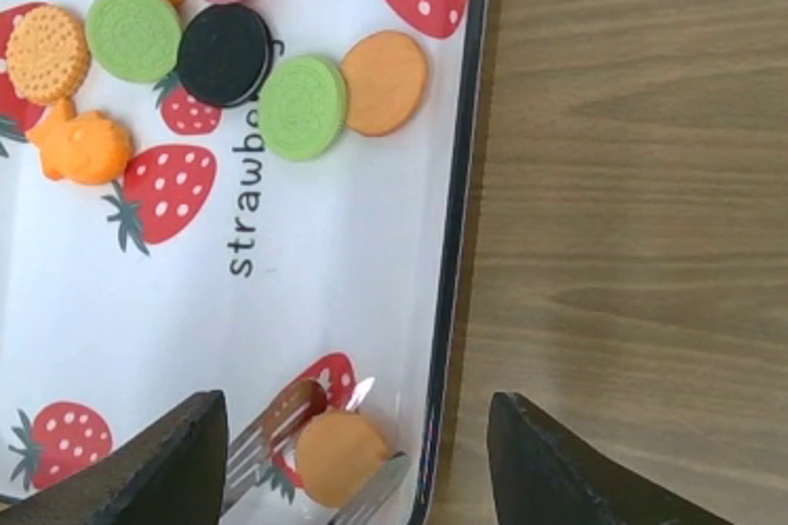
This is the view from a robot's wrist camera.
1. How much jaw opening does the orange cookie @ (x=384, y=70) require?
3.4 cm.
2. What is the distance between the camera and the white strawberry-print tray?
37.1 cm.
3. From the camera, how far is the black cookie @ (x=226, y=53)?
36.4 cm.
